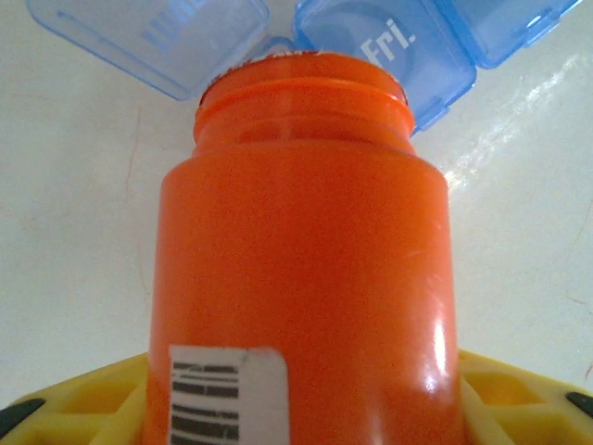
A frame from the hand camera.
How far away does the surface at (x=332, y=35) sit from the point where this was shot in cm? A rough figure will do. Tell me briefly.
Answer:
Measured from the camera, the surface at (x=332, y=35) is 8 cm away.
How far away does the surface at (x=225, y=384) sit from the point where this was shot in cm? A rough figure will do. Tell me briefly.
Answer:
Measured from the camera, the surface at (x=225, y=384) is 5 cm away.
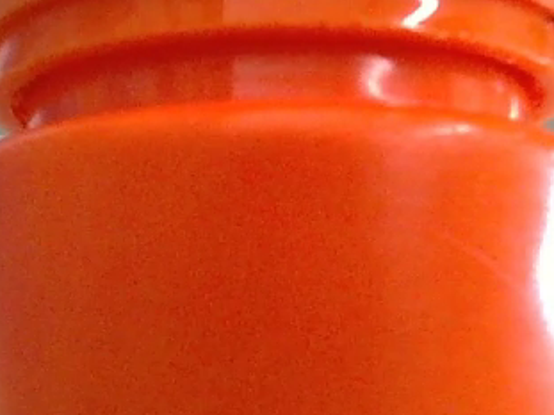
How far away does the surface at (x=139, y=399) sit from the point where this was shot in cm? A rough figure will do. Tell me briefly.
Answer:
Measured from the camera, the surface at (x=139, y=399) is 5 cm away.
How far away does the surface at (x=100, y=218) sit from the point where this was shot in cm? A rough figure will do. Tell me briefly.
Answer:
Measured from the camera, the surface at (x=100, y=218) is 5 cm away.
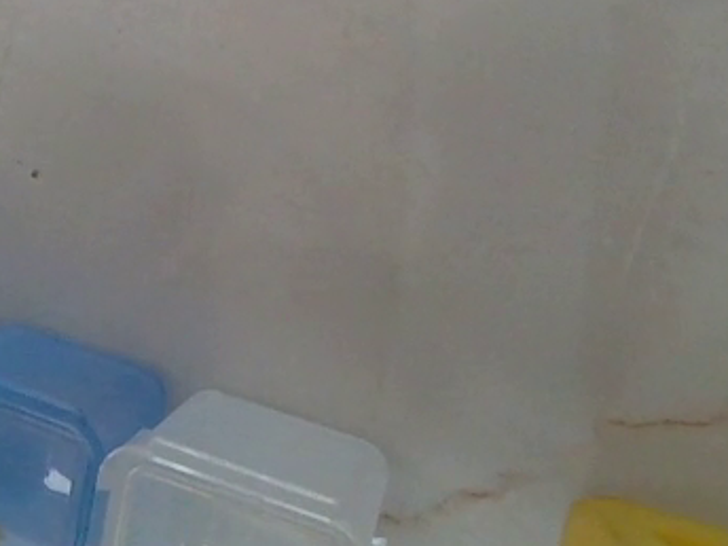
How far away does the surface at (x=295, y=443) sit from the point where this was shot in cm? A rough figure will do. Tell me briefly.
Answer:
Measured from the camera, the surface at (x=295, y=443) is 10 cm away.
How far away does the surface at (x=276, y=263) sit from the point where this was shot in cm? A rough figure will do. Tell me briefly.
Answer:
Measured from the camera, the surface at (x=276, y=263) is 10 cm away.
